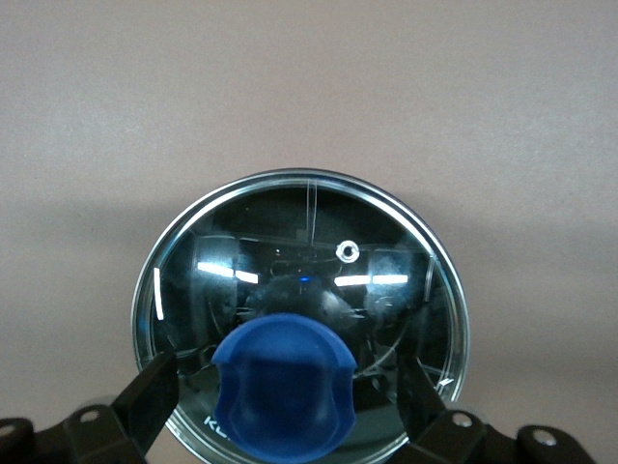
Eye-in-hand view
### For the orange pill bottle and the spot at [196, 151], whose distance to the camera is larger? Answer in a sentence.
I can't spot any orange pill bottle.

